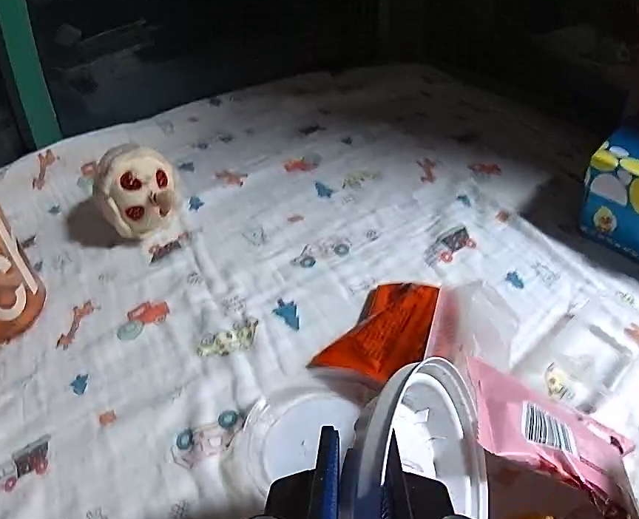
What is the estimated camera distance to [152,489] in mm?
227

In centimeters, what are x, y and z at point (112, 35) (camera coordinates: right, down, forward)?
(-26.7, -29.6, 49.4)

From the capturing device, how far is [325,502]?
8.2 centimetres

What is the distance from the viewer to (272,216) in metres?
0.43

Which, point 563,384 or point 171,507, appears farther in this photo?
point 563,384

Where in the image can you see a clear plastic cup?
(426, 452)

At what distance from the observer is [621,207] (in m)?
0.33

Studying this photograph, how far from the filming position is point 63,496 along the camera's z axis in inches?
8.73

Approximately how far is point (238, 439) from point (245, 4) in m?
0.59

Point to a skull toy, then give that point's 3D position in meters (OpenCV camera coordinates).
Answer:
(134,191), at (-0.163, -0.064, 0.378)

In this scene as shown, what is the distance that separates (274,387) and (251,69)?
21.03 inches

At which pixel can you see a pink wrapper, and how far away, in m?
[544, 438], 0.156 m

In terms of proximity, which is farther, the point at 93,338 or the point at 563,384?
the point at 93,338

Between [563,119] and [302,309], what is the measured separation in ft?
1.75

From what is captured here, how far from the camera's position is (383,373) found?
259mm

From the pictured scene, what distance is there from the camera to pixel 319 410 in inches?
10.31

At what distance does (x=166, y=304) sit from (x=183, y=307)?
1.6 cm

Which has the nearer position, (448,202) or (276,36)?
(448,202)

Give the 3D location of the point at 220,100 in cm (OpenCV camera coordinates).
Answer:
(-14.5, -23.5, 62.7)

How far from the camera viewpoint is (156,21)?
52.3cm

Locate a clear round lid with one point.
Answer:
(285, 438)

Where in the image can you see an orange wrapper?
(381,327)
